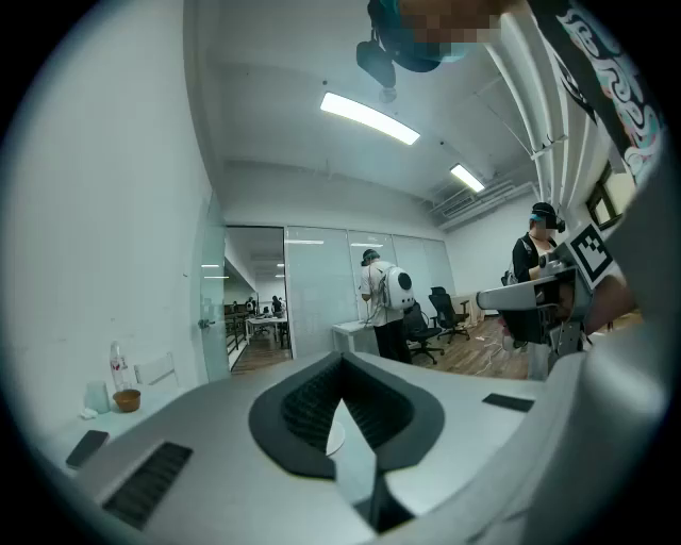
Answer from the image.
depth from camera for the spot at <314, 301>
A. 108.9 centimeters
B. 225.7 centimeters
B. 225.7 centimeters
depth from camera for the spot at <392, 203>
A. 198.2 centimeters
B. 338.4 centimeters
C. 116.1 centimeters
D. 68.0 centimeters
B. 338.4 centimeters
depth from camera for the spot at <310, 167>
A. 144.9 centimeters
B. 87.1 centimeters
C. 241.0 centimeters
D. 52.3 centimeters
C. 241.0 centimeters
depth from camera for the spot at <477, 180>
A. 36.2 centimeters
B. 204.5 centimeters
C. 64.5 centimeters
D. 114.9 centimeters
B. 204.5 centimeters
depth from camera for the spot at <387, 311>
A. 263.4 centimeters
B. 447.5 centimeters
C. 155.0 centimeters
C. 155.0 centimeters
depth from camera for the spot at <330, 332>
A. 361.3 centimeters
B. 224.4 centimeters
B. 224.4 centimeters
